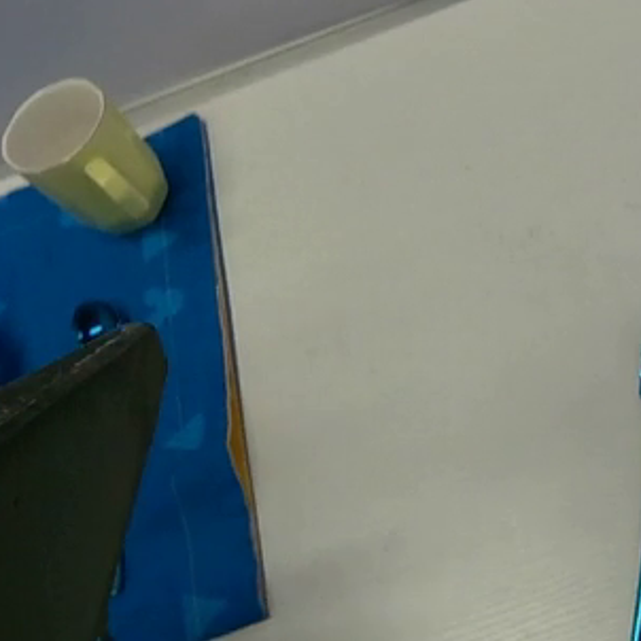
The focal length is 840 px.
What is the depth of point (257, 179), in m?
0.66
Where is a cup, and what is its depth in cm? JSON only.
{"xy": [71, 145], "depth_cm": 61.5}
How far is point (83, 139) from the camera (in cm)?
61.5
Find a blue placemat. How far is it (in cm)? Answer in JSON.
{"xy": [15, 262], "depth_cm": 68.9}
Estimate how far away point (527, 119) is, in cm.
61.3
